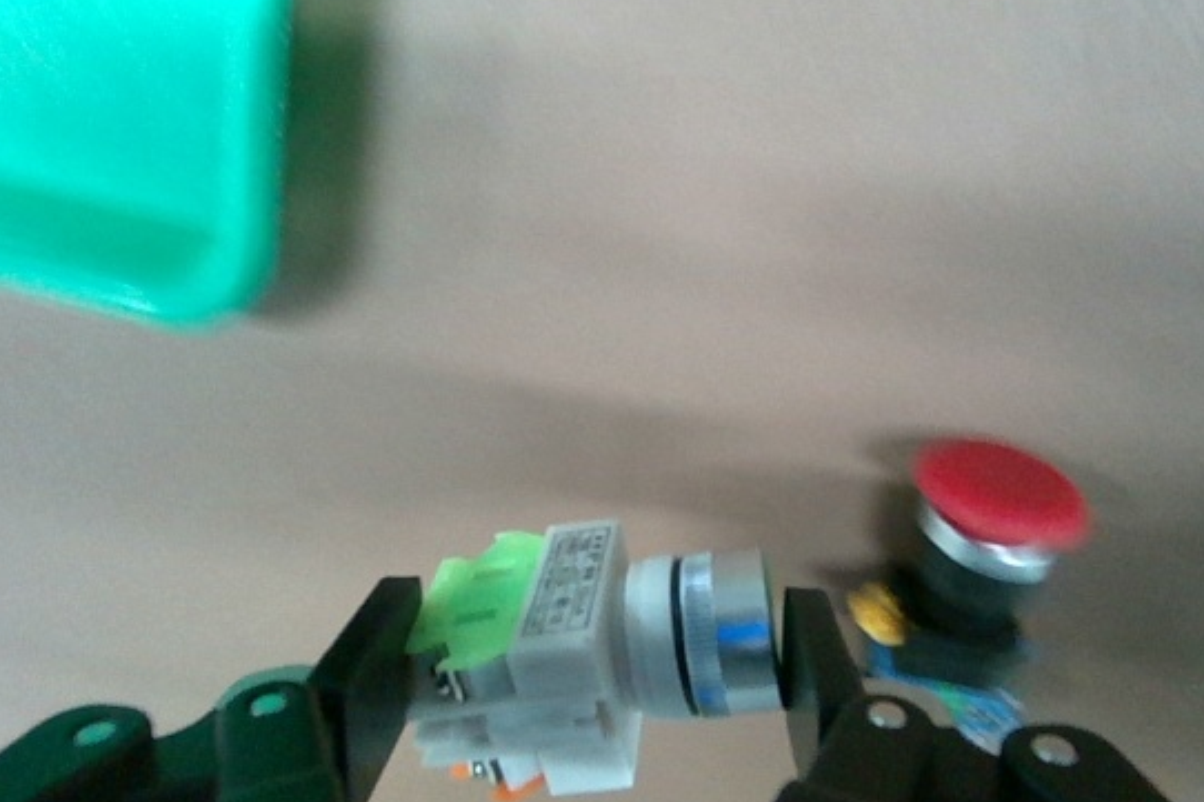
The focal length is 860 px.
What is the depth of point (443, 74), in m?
0.207
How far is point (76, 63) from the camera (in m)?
0.218
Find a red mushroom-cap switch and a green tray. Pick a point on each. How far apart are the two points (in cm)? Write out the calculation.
Red mushroom-cap switch: at (1000, 496), depth ≈ 19.3 cm
Green tray: at (118, 7), depth ≈ 21.2 cm
Difference across the image ≈ 24.2 cm
Depth difference = 21.2 - 19.3 = 1.9 cm
Straight-line distance = √(difference across the image² + depth difference²) = √(24.2² + 1.9²) = 24.3 cm
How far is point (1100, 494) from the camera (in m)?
0.216
